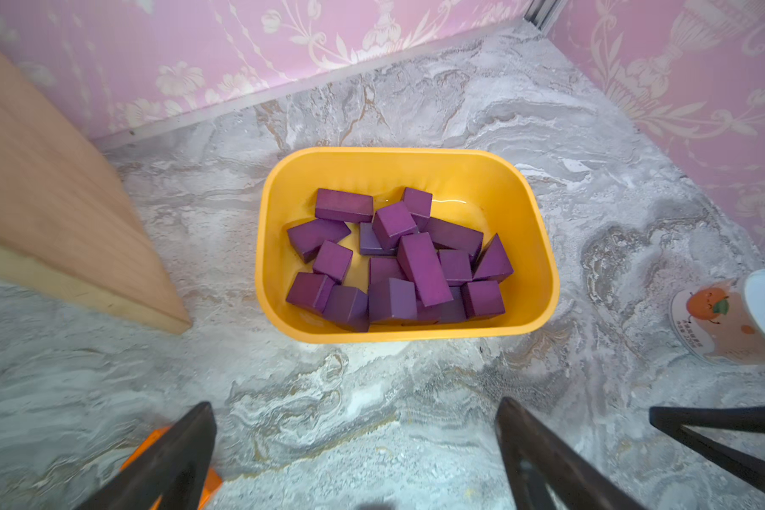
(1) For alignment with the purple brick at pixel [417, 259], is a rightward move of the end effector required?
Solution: Yes
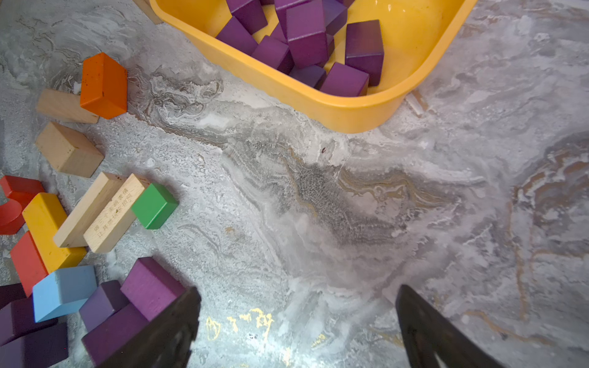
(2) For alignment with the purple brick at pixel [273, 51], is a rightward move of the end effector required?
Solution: No
